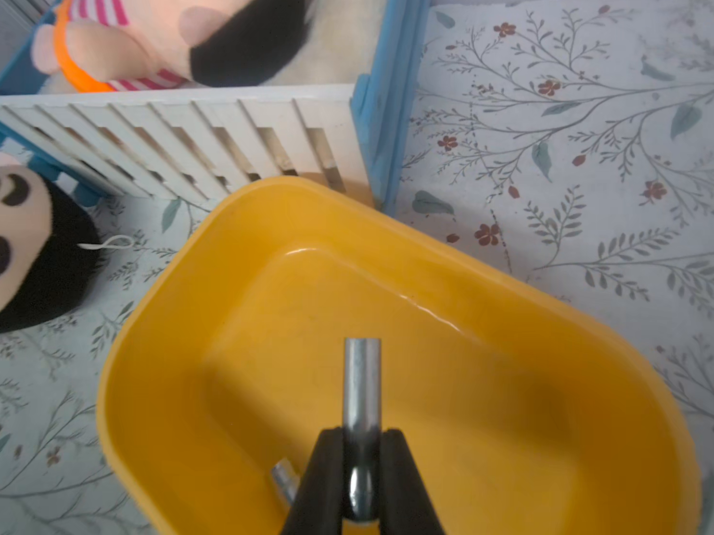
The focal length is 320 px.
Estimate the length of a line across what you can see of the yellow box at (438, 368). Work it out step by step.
Physical size ≈ 24.9 cm
Opposite edges: (104, 368), (651, 368)
Size in pixels = 651 − 104 = 547 px
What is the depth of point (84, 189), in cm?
30.0
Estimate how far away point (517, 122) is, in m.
0.25
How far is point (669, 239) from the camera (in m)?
0.20
